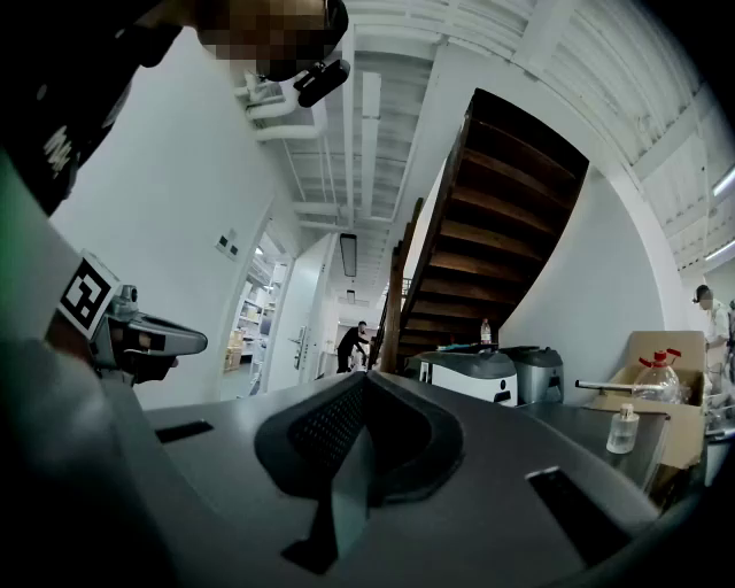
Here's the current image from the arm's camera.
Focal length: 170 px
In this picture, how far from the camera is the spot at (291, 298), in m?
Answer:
~1.75 metres.
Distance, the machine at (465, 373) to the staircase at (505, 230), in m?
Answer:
~1.27 metres.
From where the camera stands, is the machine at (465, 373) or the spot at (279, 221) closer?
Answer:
The machine at (465, 373).
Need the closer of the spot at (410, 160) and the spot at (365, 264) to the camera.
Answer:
The spot at (410, 160).
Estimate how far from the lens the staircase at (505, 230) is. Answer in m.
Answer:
~1.23 metres.
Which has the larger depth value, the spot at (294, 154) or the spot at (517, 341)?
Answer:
The spot at (517, 341).
